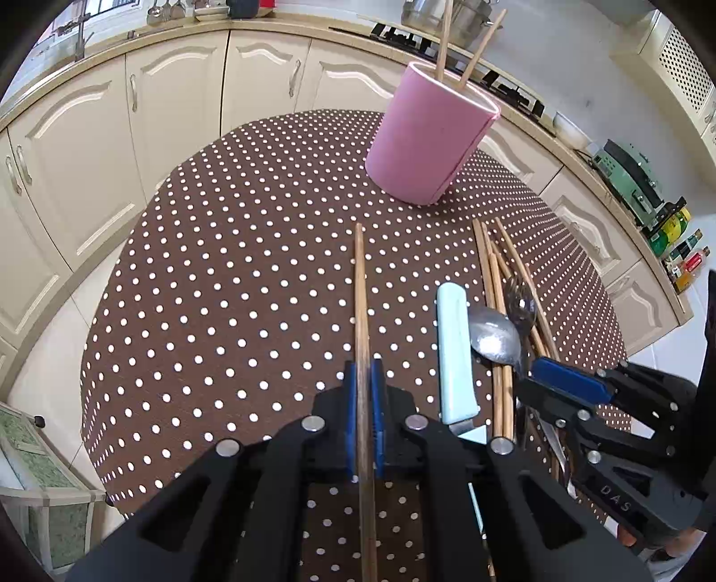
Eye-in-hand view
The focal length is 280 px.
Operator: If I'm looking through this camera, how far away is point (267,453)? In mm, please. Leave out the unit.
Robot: 65
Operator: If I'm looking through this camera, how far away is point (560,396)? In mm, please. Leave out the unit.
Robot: 117
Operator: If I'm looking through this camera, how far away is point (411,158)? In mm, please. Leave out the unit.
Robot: 194
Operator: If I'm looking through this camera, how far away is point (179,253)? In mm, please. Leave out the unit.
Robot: 140
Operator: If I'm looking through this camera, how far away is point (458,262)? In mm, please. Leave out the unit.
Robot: 209
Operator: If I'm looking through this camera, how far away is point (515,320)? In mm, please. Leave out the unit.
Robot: 189
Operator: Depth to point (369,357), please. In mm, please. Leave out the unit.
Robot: 135
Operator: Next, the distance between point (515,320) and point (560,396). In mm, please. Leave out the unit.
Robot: 82
